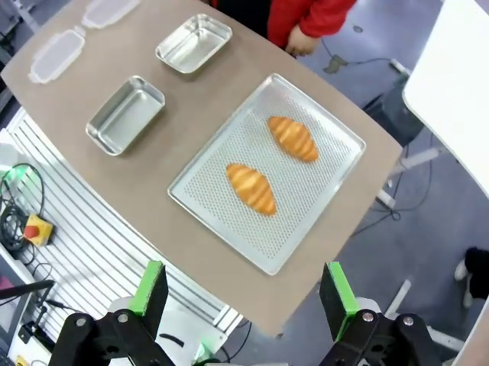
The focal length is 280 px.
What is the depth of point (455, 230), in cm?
159.7
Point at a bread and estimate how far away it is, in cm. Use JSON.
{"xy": [252, 187], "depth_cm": 58.0}
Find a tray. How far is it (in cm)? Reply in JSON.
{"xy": [304, 187], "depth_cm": 64.0}
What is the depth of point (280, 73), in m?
0.685
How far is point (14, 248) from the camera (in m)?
0.655
